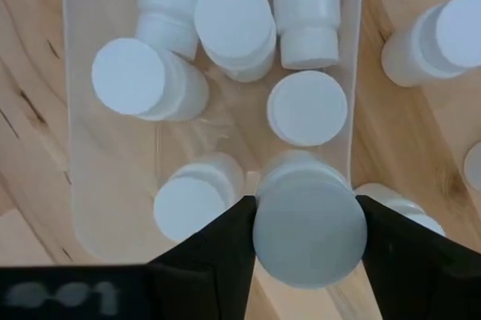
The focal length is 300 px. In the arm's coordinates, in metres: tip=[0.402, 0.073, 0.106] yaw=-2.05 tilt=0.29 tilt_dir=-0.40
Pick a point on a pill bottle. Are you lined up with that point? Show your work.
Pill bottle: pixel (308, 224)
Going straight down, the gripper lands at: (309, 210)
Gap right in the picture ≈ -0.002 m
Gap up in the picture ≈ 0.000 m
Picture right, in the arm's axes = (cos(yaw), sin(yaw)) = (cos(-2.05), sin(-2.05)) = (-0.461, -0.887)
Picture up, in the arm's axes = (-sin(yaw), cos(yaw)) = (0.887, -0.461)
Move = gap right × picture right + gap up × picture up = -0.002 × (-0.461, -0.887) + 0.000 × (0.887, -0.461) = (0.001, 0.002) m
New position = tip + move = (0.402, 0.073) + (0.001, 0.002) = (0.403, 0.075) m
Length of the move = √(0.001² + 0.002²) = 0.002 m
Lined up (within 0.02 m)? 0.002 < 0.02, so yes
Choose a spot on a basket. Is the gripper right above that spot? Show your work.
Basket: pixel (73, 156)
Going straight down, the gripper lands at: (309, 210)
Gap right in the picture ≈ -0.167 m
Gap up in the picture ≈ 0.015 m
Picture right, in the arm's axes = (cos(yaw), sin(yaw)) = (cos(-2.05), sin(-2.05)) = (-0.461, -0.887)
Picture up, in the arm's axes = (-sin(yaw), cos(yaw)) = (0.887, -0.461)
Move = gap right × picture right + gap up × picture up = -0.167 × (-0.461, -0.887) + 0.015 × (0.887, -0.461) = (0.090, 0.141) m
New position = tip + move = (0.402, 0.073) + (0.090, 0.141) = (0.492, 0.214) m
Length of the move = √(0.090² + 0.141²) = 0.167 m
Lined up (within 0.02 m)? 0.167 ≥ 0.02, so no
